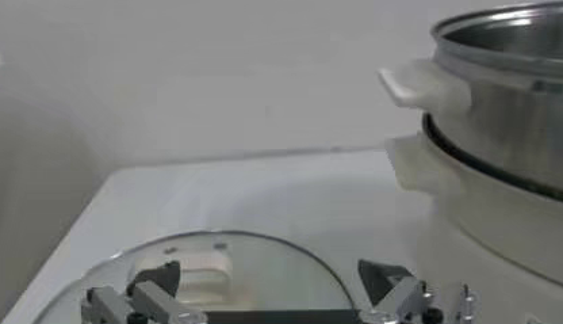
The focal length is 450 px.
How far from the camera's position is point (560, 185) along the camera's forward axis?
0.24 metres

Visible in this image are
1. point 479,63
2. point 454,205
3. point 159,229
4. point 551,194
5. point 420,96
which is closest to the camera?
point 551,194

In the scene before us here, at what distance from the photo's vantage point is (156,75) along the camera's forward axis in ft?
2.13

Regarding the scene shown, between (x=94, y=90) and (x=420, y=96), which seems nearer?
(x=420, y=96)

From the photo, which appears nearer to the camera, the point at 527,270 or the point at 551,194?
the point at 551,194

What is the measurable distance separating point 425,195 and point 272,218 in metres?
0.19

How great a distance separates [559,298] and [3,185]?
771 millimetres

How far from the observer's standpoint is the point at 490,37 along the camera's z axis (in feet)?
1.34

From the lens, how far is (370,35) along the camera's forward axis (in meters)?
0.64

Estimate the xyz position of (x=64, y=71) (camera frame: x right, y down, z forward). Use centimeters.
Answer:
(-32.6, -13.6, 64.1)

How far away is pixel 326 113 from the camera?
0.69 m

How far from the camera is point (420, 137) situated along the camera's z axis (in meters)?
0.35

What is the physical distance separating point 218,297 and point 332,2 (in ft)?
1.44

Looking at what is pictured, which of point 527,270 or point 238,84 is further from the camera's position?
point 238,84

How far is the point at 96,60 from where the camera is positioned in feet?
2.09

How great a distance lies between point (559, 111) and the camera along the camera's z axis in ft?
0.77

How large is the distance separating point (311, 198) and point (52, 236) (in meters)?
0.49

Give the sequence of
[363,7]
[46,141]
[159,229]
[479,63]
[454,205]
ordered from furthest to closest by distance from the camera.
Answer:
[46,141], [363,7], [159,229], [454,205], [479,63]

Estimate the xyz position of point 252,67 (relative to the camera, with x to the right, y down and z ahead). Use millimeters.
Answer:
(-44, -139, 652)

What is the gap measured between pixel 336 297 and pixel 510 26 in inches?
11.31

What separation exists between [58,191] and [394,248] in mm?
554

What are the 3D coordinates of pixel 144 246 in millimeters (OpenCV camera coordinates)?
(-153, 93, 483)

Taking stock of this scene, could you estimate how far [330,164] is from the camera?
66.1 cm
